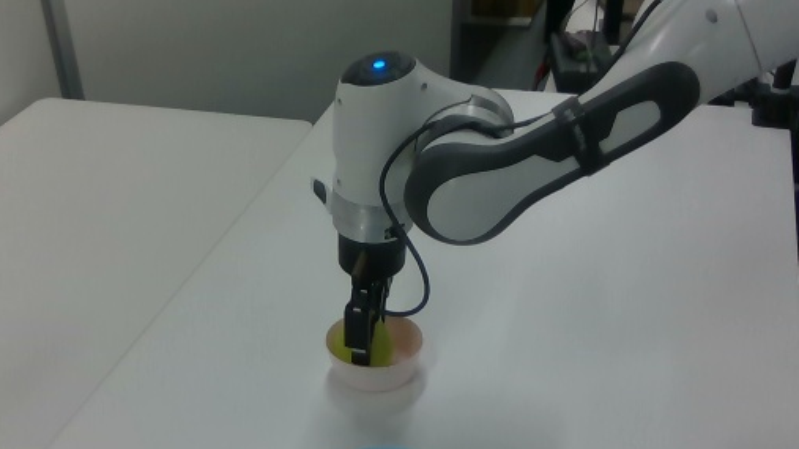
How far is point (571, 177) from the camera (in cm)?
83.1
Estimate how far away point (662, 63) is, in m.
0.78
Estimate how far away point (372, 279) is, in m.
1.03
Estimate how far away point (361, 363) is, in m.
1.09
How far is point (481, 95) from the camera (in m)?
0.91
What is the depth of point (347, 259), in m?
1.02
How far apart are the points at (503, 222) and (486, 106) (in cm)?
12.2
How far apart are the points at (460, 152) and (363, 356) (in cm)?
31.8
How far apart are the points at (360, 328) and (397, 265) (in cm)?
7.9
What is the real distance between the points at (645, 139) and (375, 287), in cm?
33.5
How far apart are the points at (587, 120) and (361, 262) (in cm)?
29.3
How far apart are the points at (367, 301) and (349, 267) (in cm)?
4.4
